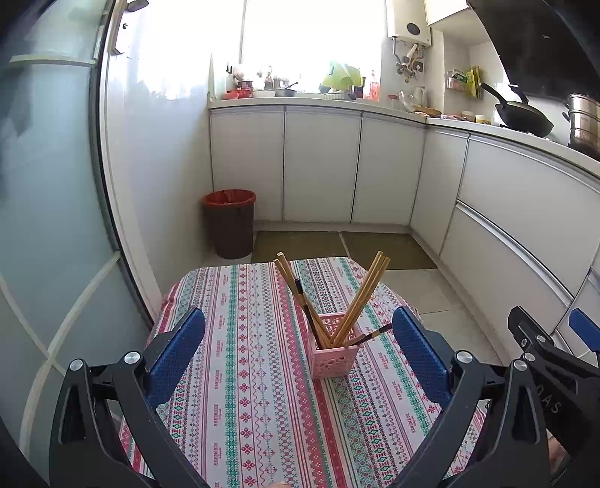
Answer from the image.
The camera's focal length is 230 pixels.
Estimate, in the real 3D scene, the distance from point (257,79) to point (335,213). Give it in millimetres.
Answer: A straight line from point (257,79) to point (335,213) would be 1181 mm long.
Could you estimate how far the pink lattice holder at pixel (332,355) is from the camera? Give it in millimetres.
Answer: In this image, the depth of the pink lattice holder at pixel (332,355) is roughly 318 mm.
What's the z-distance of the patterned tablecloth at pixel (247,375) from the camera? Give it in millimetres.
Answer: The camera is separated from the patterned tablecloth at pixel (247,375) by 359 mm.
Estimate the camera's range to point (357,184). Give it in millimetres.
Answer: The depth of point (357,184) is 1248 mm.
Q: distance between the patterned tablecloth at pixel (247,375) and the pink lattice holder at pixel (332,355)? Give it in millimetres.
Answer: The distance separating the patterned tablecloth at pixel (247,375) and the pink lattice holder at pixel (332,355) is roughly 163 mm.
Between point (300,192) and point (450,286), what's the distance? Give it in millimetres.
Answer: The direct distance between point (300,192) and point (450,286) works out to 954 mm.
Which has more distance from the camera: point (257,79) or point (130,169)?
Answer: Of the two, point (130,169) and point (257,79), the farther is point (257,79).
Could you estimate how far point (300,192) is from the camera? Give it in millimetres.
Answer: Along the camera's viewing axis, point (300,192) is 1268 mm out.
